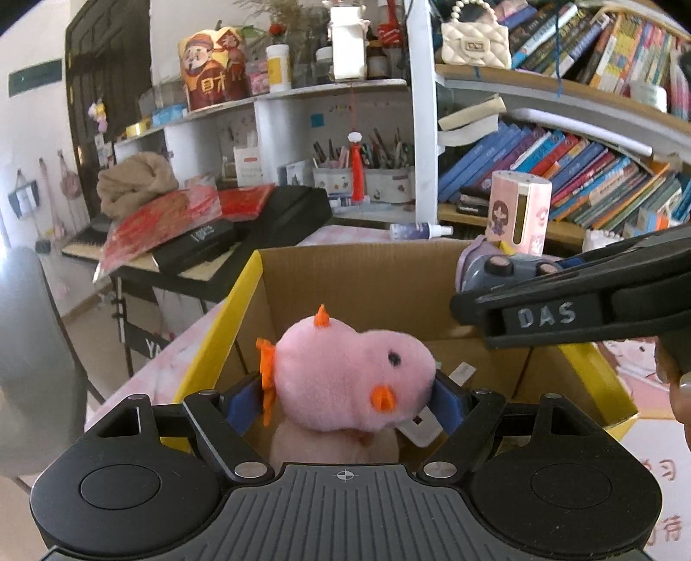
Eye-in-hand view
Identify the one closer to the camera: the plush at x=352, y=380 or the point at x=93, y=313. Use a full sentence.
In the depth comparison of the plush at x=352, y=380 and the point at x=93, y=313, the closer one is the plush at x=352, y=380.
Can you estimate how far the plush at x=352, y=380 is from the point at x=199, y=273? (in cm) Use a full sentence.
distance from the point at x=199, y=273 to the plush at x=352, y=380 is roughly 47.4 cm
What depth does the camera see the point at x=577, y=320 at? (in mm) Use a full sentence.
The camera sees the point at x=577, y=320 at a depth of 79 mm.
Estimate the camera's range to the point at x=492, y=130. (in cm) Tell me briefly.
The depth of the point at x=492, y=130 is 49.7 cm.
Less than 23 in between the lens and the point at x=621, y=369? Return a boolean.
true
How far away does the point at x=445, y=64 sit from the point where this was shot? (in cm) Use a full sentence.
Looking through the camera, the point at x=445, y=64 is about 45.2 cm away.
